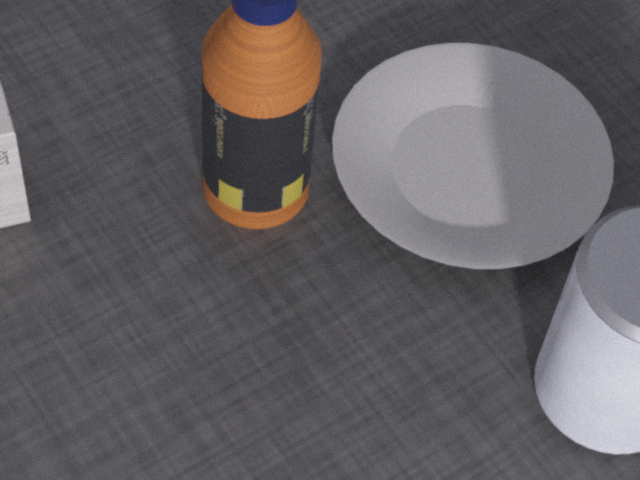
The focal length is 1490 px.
### What's the depth of the plate at (x=473, y=156) in this frame? Measure in cm.
About 80.5 cm.

### I need the actual distance from the plate at (x=473, y=156) to the point at (x=585, y=367), not the on-screen one. Measure in cm.
About 17.7 cm.

### Length of the straight line joining the point at (x=208, y=86) and the point at (x=236, y=134)? Measure in cm.
About 2.7 cm.

### In the actual world, the point at (x=272, y=65) is how far from the point at (x=229, y=21)? Measure in cm.
About 2.8 cm.

### Can you tell me whether the point at (x=585, y=367) or the point at (x=444, y=142) is closer to the camera?
The point at (x=585, y=367).

### Based on this photo, what's the distance between the point at (x=444, y=142) and the point at (x=203, y=255)? Measure in cm.
About 14.8 cm.

